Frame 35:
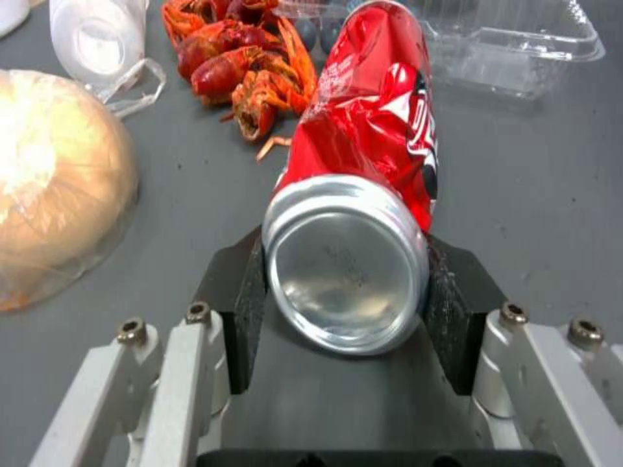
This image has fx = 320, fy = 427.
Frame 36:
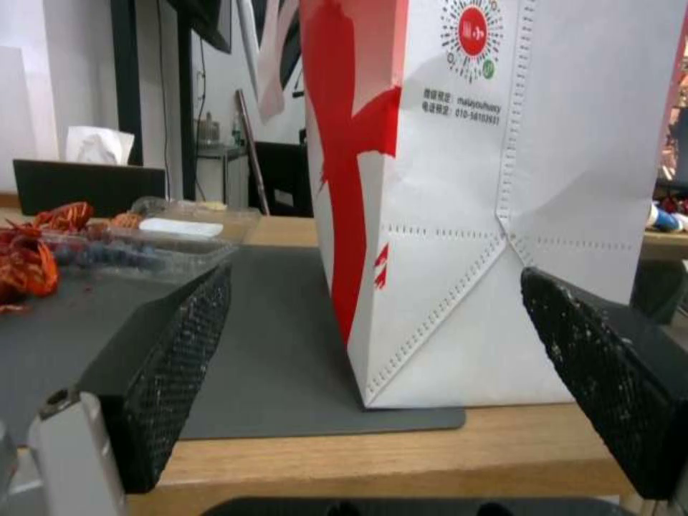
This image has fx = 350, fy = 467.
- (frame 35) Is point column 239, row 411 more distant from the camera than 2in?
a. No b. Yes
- b
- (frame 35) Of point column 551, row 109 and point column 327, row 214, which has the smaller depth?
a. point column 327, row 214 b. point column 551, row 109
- a
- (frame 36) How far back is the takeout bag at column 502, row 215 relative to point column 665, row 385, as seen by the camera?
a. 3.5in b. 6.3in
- b
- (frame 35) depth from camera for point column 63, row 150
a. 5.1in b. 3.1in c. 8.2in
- a
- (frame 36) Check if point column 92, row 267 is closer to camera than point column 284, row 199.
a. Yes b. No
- a
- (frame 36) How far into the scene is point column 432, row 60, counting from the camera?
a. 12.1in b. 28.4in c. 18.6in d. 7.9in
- d
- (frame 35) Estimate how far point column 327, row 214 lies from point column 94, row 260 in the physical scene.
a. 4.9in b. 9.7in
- a
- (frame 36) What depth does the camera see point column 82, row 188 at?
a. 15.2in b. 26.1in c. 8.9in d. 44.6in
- b
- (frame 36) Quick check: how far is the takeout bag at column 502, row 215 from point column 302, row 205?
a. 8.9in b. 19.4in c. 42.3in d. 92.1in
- d
